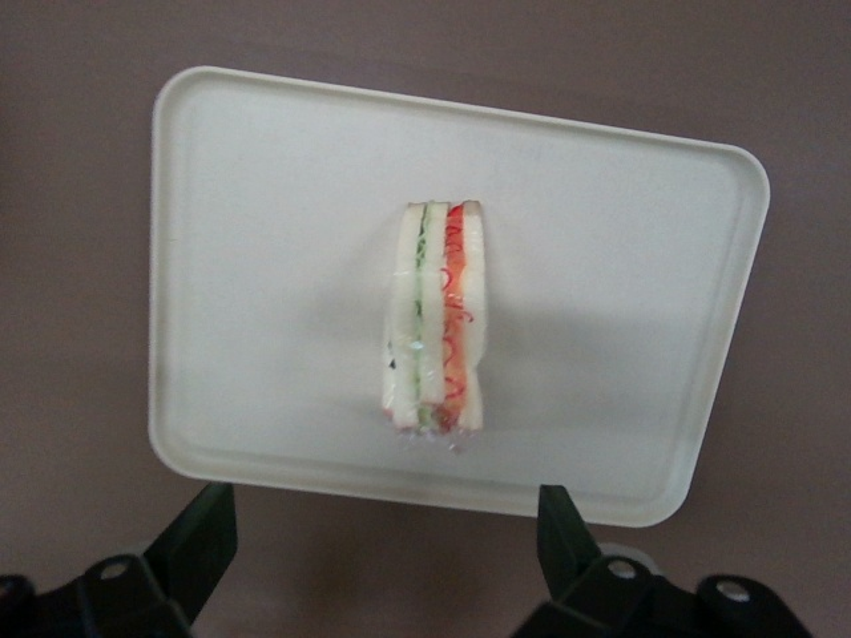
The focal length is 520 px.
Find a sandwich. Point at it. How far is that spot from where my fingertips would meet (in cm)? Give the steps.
Where the fingertips would meet: pixel (390, 491), depth ≈ 16.3 cm
Sandwich: pixel (436, 317), depth ≈ 27.1 cm
Ahead = object depth - fingertip depth = 27.1 - 16.3 = 10.8 cm
Right of the fingertips ≈ 1.6 cm
Down from the fingertips ≈ -5.7 cm
Total distance = √(ahead² + right² + down²) = √(10.8² + 1.6² + (-5.7)²) = 12.3 cm
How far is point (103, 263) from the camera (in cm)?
32.5
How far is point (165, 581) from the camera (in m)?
0.112
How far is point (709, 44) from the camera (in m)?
0.300
